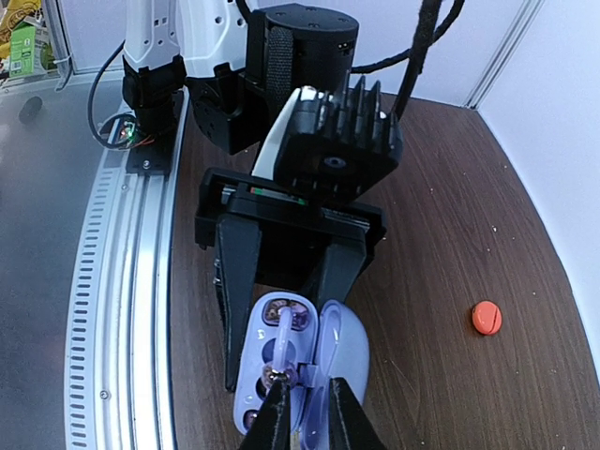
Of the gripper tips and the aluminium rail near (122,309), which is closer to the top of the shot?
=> the aluminium rail near (122,309)
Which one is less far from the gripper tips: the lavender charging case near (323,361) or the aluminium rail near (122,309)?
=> the lavender charging case
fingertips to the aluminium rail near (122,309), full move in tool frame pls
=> 21.3 cm to the left; 13.2 cm down; 18.7 cm forward
